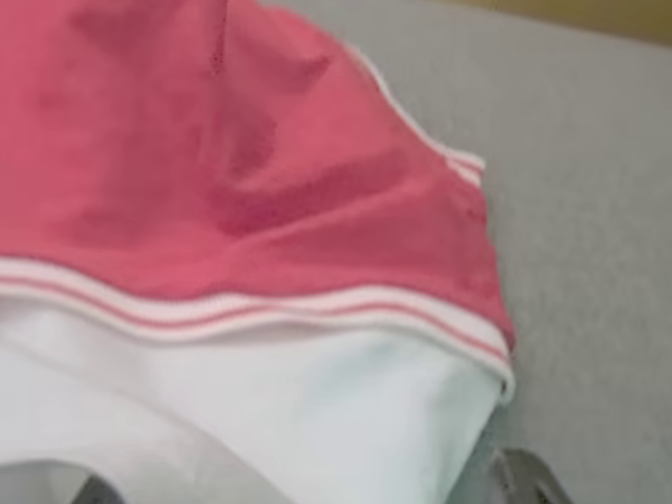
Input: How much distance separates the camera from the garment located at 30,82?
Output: 21.1 cm
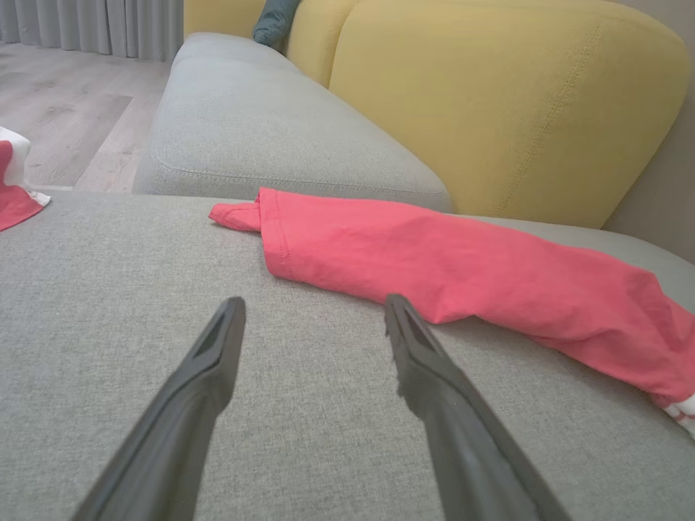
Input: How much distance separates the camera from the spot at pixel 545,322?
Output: 23.8 cm
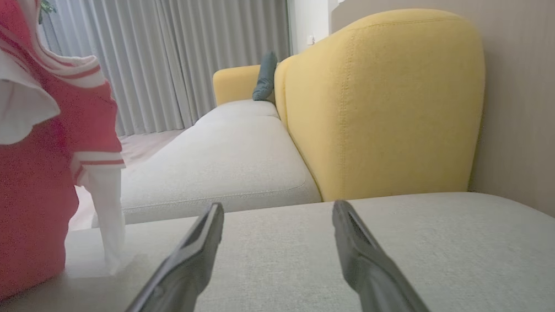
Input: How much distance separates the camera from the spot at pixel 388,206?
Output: 42.3 cm
